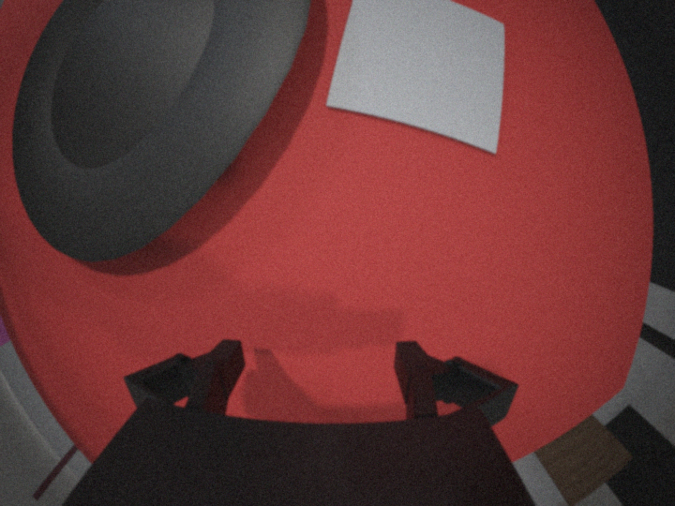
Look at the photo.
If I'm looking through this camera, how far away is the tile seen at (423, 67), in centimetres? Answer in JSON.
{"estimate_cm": 10.7}
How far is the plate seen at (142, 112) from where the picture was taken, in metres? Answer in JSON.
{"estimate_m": 0.107}
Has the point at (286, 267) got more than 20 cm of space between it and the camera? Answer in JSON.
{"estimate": false}
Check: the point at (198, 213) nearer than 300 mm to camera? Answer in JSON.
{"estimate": true}
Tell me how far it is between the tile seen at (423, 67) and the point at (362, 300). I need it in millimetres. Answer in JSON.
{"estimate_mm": 119}
